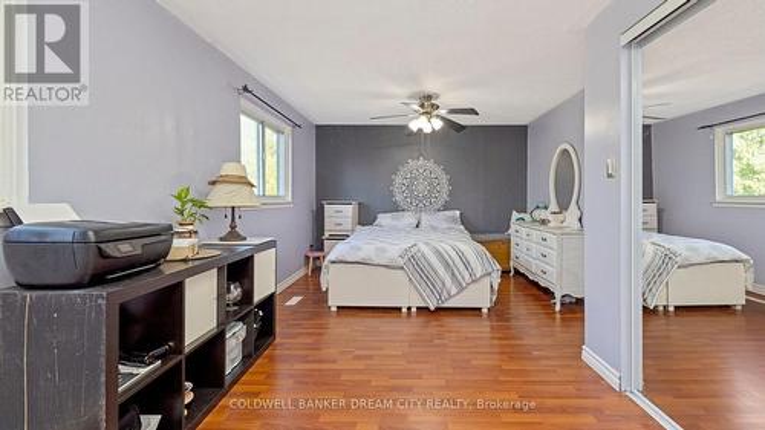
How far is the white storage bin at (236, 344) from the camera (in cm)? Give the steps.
Edge pixels: (233, 321), (231, 371)
True size ≈ 29.1 cm
Size in pixels = √((233 - 231)² + (371 - 321)²) = 50 px
Focal length ≈ 420 px
Distance from the camera = focal length × true size / size in pixels = 420 × 29.1 / 50 = 244.4 cm
